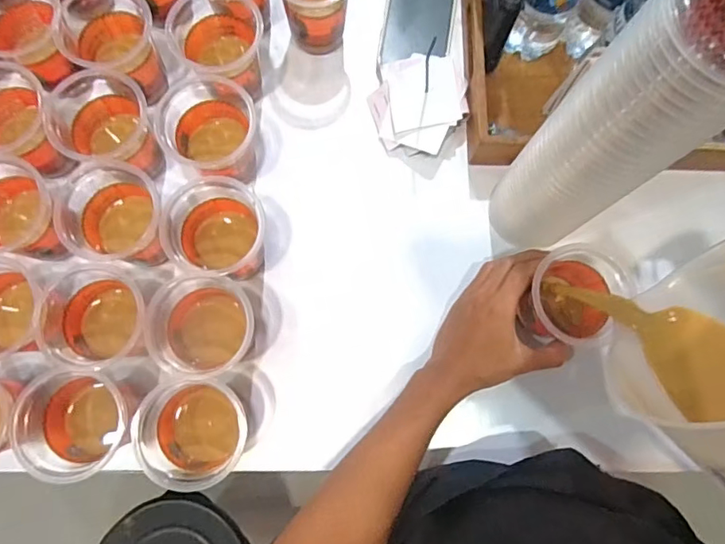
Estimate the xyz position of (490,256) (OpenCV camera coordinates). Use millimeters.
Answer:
(138, -17, 570)

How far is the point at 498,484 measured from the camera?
45.0 centimetres

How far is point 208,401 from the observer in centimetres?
50.7

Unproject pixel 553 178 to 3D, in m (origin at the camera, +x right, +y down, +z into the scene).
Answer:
(0.161, -0.079, 0.442)

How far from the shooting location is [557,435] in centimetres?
55.0

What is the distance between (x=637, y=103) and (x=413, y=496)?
348 mm

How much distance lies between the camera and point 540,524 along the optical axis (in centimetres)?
39.1

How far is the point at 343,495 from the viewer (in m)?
0.405

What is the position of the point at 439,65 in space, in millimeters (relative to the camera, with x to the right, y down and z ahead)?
(84, -226, 577)

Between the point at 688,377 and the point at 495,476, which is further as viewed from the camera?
the point at 495,476

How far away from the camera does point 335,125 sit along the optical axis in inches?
23.63

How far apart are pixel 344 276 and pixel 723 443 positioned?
0.359m

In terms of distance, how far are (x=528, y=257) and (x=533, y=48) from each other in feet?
0.880

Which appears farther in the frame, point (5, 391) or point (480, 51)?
point (480, 51)

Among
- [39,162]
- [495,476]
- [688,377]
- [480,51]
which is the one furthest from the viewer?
[480,51]

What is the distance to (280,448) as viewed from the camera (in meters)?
0.529

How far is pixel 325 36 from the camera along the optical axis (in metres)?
0.574

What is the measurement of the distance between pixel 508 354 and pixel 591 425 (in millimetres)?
140

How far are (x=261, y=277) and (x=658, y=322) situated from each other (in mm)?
376

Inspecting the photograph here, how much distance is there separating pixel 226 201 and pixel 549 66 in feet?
1.301

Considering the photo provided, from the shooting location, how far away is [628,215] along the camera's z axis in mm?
588

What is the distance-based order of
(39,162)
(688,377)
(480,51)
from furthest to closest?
(480,51)
(39,162)
(688,377)
